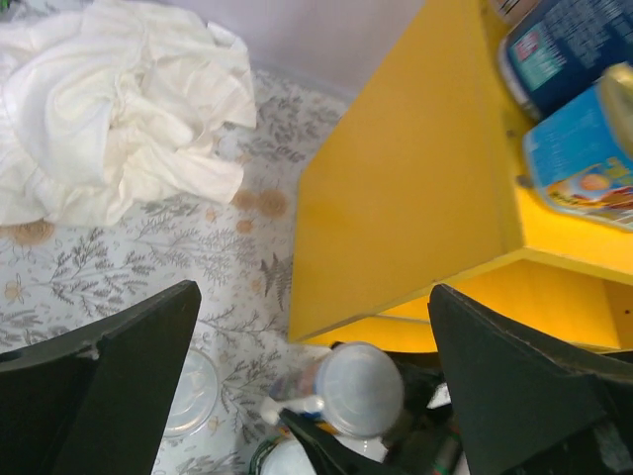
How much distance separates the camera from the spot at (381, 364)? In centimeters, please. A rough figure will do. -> The depth is 27 centimeters.
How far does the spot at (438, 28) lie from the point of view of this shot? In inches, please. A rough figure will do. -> Roughly 11 inches.
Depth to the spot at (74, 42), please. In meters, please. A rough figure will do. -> The depth is 0.42 meters.
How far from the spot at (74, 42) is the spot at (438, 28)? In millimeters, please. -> About 397 millimeters.
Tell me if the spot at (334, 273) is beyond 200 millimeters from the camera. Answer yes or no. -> Yes
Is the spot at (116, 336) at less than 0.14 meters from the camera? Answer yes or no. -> Yes
